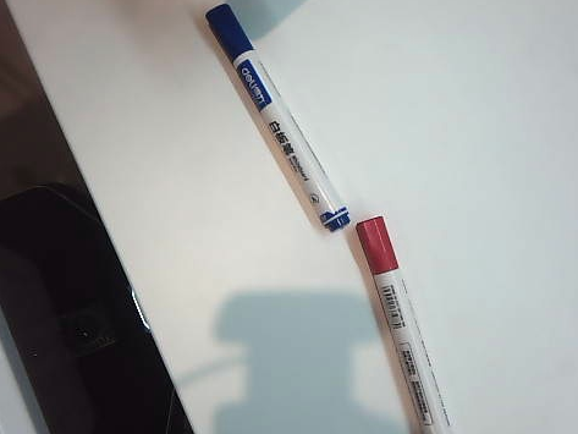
Q: Along the viewing direction, how far away is point <278, 289>?
A) 636 mm
B) 318 mm
A: B) 318 mm
Q: Along the viewing direction, how far away is point <320, 27>?
A) 490 mm
B) 236 mm
C) 340 mm
A: C) 340 mm
Q: Along the viewing direction, how far away is point <47, 53>?
A) 154 mm
B) 322 mm
A: B) 322 mm
Q: Along the viewing direction, how far away is point <164, 29>?
A) 331 mm
B) 597 mm
A: A) 331 mm
